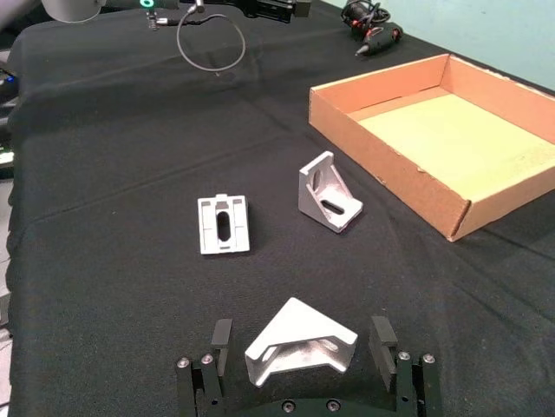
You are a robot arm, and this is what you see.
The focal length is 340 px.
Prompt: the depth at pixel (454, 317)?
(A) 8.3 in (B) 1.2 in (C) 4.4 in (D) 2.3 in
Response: (A) 8.3 in

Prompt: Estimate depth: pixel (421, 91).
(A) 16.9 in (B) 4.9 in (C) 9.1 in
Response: (A) 16.9 in

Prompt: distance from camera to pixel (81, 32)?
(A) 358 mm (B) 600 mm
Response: (B) 600 mm

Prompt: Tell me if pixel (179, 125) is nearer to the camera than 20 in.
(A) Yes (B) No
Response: (A) Yes

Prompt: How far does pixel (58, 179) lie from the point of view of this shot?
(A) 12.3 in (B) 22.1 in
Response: (A) 12.3 in

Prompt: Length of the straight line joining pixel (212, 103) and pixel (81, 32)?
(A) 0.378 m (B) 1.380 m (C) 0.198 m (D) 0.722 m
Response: (A) 0.378 m

